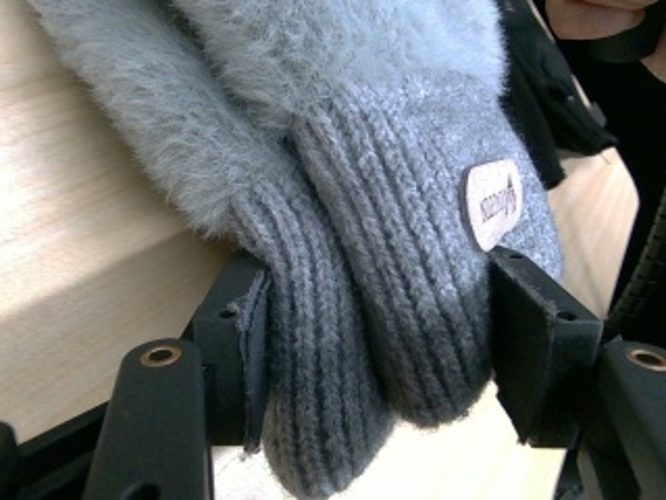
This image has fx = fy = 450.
Q: What depth does the camera see point [82, 163] at? Measure in inches.
A: 4.5 in
Q: How far away from the viewer does point [419, 111] sit? Measure in inches.
A: 3.6 in
Q: How far into the scene is point [238, 423], counting from the camera? Measure in inches.
A: 2.9 in
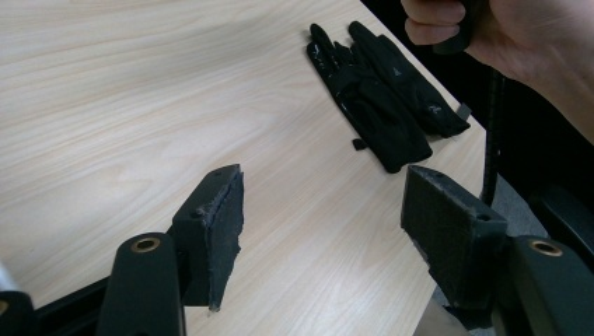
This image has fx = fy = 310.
Q: What depth does the camera see point [140, 158] at? Measure in inches.
A: 9.1 in
Q: How far away from the viewer does point [388, 255] sit? Measure in inches.
A: 11.3 in
Q: How far into the scene is point [231, 154], counting from the camera? Measure in inches.
A: 10.5 in
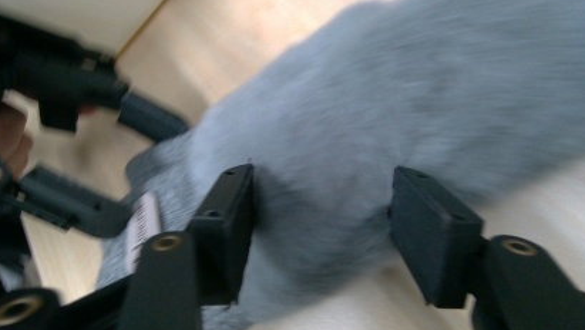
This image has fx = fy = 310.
Q: What depth does the camera see point [402, 297] at? Measure in inches.
A: 5.4 in
Q: How far away from the viewer does point [74, 253] sit? Measure in inches.
A: 8.6 in
Q: How far into the scene is point [93, 171], counting from the camera? Measure in inches.
A: 9.2 in
